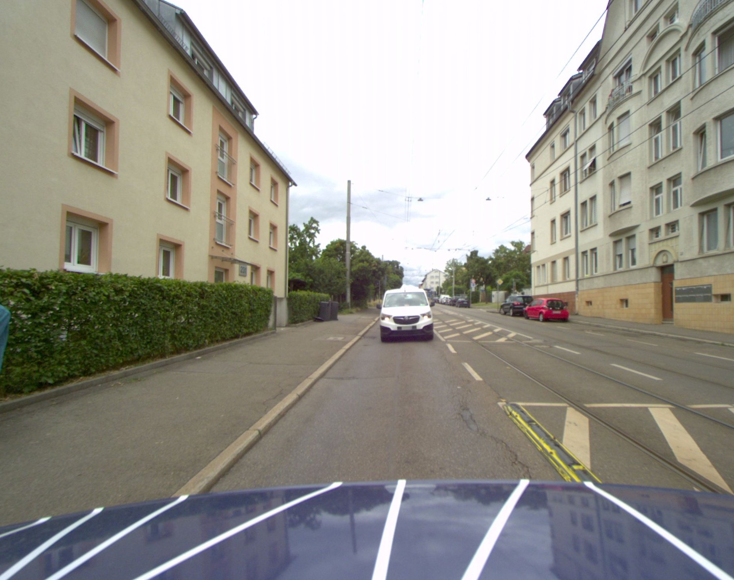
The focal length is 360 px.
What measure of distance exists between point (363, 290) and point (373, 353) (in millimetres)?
24610

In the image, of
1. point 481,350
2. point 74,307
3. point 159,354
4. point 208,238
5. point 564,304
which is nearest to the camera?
point 74,307

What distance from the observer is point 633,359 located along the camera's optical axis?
26.9 ft

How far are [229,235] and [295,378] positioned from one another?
1058cm

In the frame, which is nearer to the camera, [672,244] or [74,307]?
[74,307]

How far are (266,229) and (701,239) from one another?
19.9 meters

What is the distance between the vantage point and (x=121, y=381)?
20.6ft

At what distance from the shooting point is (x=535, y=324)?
17.4 metres

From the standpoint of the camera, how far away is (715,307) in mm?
12584

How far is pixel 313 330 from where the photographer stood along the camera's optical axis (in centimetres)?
1574

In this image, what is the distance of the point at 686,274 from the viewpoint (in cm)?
1405

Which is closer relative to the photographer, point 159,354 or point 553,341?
point 159,354

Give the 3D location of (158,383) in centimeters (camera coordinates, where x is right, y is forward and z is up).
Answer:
(-354, 662, -161)

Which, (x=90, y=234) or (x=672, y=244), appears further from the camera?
(x=672, y=244)

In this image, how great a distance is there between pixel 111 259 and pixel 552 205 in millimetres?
28949

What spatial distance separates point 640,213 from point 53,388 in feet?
72.5

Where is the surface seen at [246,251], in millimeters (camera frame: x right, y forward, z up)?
(-5483, 17673, 1778)

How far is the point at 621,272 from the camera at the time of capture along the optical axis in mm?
18697

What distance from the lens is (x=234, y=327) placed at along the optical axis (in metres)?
10.5

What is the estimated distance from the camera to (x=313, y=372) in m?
7.76

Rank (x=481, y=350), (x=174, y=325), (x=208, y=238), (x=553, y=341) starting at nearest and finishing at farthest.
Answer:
1. (x=174, y=325)
2. (x=481, y=350)
3. (x=553, y=341)
4. (x=208, y=238)

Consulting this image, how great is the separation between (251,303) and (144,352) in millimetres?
4487

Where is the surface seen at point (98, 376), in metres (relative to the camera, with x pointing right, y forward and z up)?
(-4.18, 6.16, -1.38)
